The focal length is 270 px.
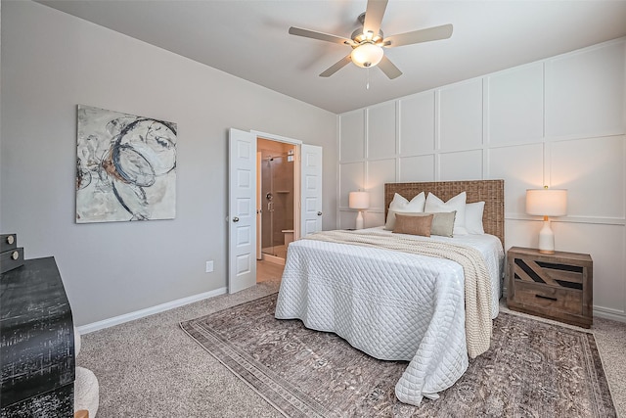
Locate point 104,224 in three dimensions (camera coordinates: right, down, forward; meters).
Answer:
(-1.88, 0.14, 2.46)

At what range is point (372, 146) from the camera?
4.44 m

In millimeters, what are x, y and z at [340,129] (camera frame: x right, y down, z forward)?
(500, -1421, 4902)

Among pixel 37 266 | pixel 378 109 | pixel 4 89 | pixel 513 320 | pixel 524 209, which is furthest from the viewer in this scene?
pixel 378 109

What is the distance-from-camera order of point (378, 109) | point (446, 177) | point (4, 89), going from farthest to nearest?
point (378, 109) > point (446, 177) > point (4, 89)

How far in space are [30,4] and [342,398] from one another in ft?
11.7

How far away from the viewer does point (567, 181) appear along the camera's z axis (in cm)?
283

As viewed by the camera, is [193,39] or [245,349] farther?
[193,39]

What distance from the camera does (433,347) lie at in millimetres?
1573

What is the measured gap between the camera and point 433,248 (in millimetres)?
2176

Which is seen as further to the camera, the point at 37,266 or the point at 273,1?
the point at 273,1

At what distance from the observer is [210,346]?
2.14 meters

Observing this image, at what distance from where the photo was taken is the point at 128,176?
2545 millimetres

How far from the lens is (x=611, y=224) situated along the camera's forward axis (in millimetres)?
2631

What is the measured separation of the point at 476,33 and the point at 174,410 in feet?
11.9

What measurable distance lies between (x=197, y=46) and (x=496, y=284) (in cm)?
381

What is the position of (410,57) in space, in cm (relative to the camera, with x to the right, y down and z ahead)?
(102, -159, 287)

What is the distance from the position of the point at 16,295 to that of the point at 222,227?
2.51m

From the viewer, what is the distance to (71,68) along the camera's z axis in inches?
89.4

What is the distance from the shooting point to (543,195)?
105 inches

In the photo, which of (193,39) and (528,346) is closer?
(528,346)

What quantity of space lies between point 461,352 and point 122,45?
12.0 feet

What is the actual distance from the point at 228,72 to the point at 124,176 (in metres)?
1.70
